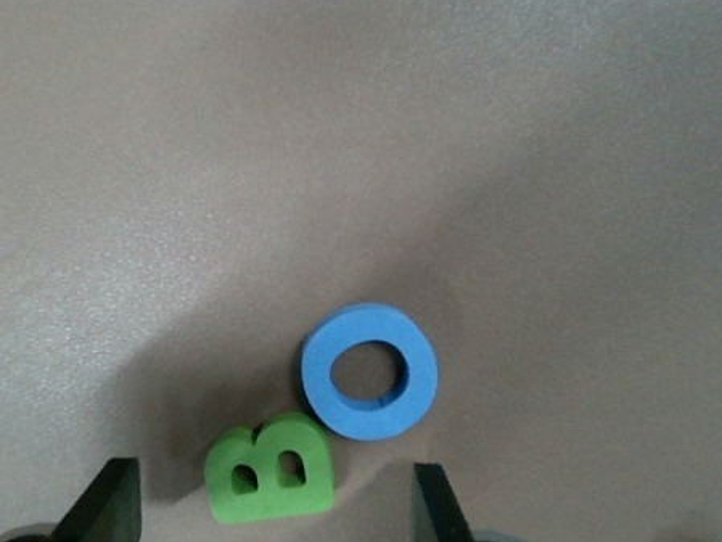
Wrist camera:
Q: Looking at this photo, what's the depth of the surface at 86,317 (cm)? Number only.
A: 15.2
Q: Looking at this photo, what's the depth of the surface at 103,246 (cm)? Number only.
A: 15.0
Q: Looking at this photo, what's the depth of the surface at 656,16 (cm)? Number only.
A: 14.9
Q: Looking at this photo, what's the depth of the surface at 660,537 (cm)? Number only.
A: 16.9
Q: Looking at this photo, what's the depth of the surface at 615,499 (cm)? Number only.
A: 16.7
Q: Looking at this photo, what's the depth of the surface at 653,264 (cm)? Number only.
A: 15.8
